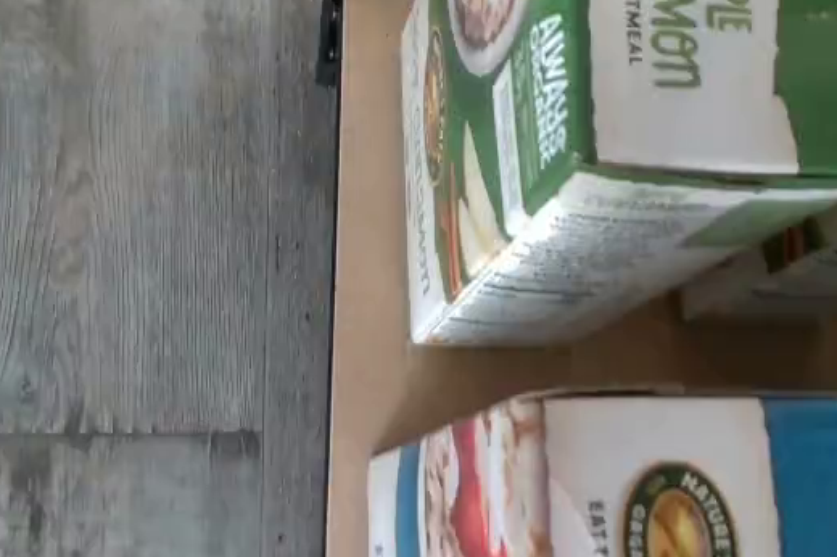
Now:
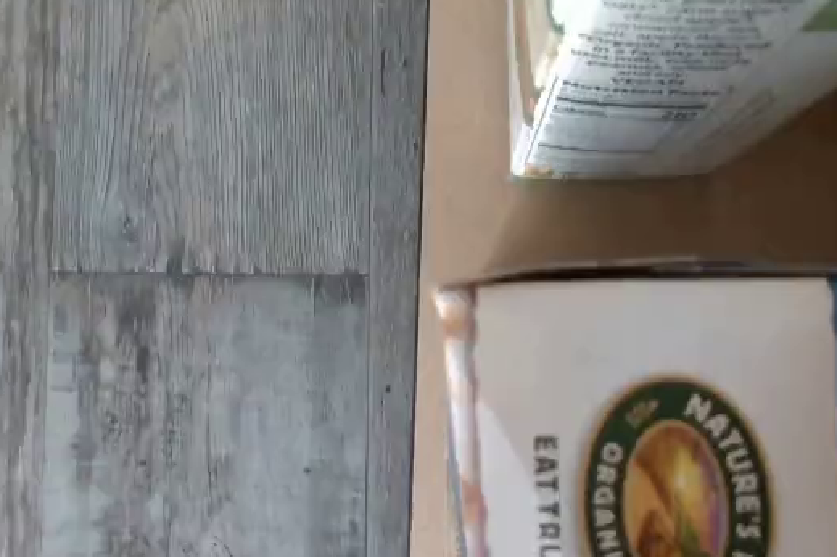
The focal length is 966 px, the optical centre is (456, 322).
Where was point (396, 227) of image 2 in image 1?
[289, 388]
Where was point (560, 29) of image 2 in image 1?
[510, 239]
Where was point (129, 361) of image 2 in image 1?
[22, 520]
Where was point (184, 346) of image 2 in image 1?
[79, 504]
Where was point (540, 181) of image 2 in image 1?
[433, 347]
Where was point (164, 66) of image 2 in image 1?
[70, 242]
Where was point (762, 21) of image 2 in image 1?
[651, 241]
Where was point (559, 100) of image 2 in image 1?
[485, 286]
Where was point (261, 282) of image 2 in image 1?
[158, 440]
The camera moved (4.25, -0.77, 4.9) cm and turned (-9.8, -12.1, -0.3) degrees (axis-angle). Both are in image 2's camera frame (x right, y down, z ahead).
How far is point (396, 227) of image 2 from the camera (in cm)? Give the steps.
Match in image 1: (289, 388)
Lens distortion: small
Without the rotation = (289, 388) rotated by (9.8, 12.1, 0.3) degrees = (495, 222)
Disparity in x = 495 - 396 = 99 px
Pixels from centre = 495 - 456 = 39 px
Depth = (focal length × move right - pixels from centre × move ahead) / disparity = (966 × 4.25 - 39 × 4.9) / 99 = (4105.5 - 191.1) / 99 = 3914.4 / 99 = 39.5 cm
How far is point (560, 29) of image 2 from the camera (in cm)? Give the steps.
Match in image 1: (510, 239)
Lens distortion: small
Without the rotation = (510, 239) rotated by (9.8, 12.1, 0.3) degrees = (727, 62)
Disparity in x = 727 - 560 = 167 px
Pixels from centre = 727 - 456 = 271 px
Depth = (focal length × move right - pixels from centre × move ahead) / disparity = (966 × 4.25 - 271 × 4.9) / 167 = (4105.5 - 1327.9) / 167 = 2777.6 / 167 = 16.6 cm
